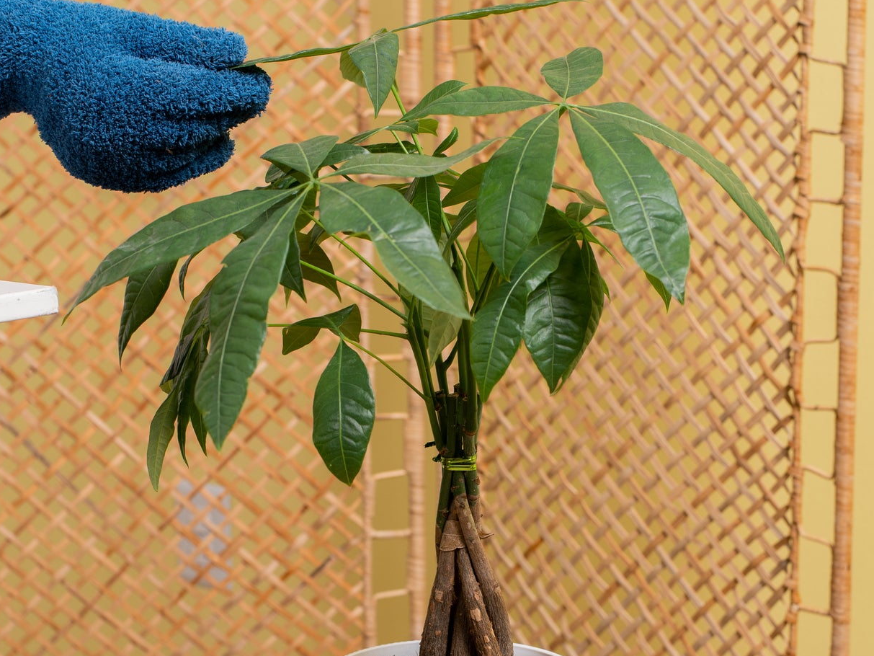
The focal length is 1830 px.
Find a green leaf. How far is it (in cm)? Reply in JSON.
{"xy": [415, 24], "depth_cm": 116.2}
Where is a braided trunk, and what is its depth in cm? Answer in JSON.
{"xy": [464, 586], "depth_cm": 116.8}
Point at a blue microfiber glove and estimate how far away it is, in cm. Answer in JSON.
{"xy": [112, 86], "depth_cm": 108.9}
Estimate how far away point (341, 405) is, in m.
1.12
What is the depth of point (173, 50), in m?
1.09
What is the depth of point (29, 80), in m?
1.13
